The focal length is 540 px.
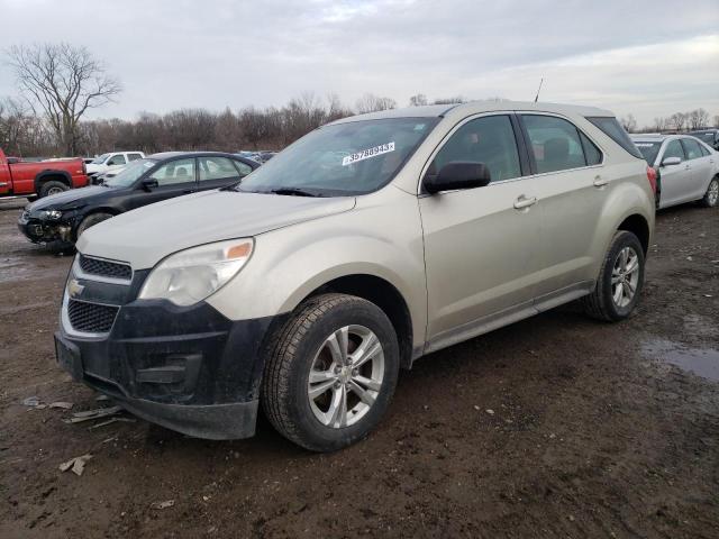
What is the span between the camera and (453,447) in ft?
9.18

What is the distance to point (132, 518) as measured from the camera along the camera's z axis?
2.32 m

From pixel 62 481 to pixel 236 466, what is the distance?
32.7 inches

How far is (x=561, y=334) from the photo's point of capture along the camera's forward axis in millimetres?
4418

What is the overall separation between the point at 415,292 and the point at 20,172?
1633 cm

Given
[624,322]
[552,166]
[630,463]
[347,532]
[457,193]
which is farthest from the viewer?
[624,322]

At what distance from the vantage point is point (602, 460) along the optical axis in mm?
2643

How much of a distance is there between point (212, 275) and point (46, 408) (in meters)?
1.81

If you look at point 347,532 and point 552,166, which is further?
point 552,166

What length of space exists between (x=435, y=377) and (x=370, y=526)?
60.4 inches

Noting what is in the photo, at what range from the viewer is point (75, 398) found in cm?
346

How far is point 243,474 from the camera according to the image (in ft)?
8.57

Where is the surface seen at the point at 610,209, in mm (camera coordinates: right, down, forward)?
(1963, -470, 4203)

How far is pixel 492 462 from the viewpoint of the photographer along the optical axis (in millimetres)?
2652

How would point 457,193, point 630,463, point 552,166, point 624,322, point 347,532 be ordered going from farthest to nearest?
point 624,322 → point 552,166 → point 457,193 → point 630,463 → point 347,532

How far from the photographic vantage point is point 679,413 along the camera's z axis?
309 cm

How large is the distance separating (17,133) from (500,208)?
6170cm

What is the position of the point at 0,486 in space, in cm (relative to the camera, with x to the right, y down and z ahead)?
(-171, 104, 256)

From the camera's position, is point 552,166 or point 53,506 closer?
point 53,506

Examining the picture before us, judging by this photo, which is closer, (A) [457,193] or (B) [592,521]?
(B) [592,521]

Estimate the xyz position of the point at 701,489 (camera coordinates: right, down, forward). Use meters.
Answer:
(1.53, 0.98, 2.41)

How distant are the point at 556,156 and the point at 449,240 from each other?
1441 millimetres

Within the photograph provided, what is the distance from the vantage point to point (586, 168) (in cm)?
412
